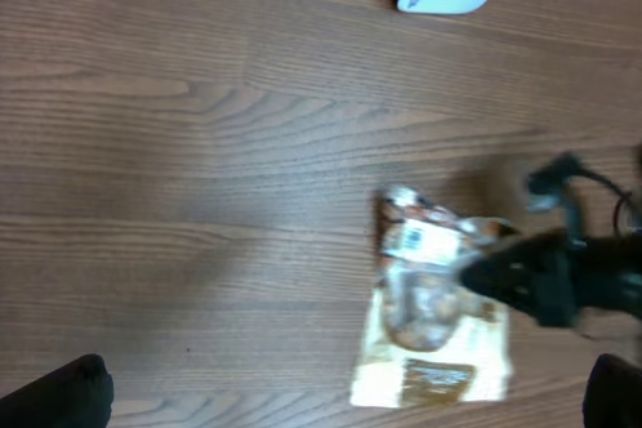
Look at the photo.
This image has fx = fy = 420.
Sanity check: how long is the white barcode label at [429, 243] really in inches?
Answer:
about 2.4 in
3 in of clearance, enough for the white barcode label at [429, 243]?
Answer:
yes
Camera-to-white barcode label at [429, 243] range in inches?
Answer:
about 16.5 in
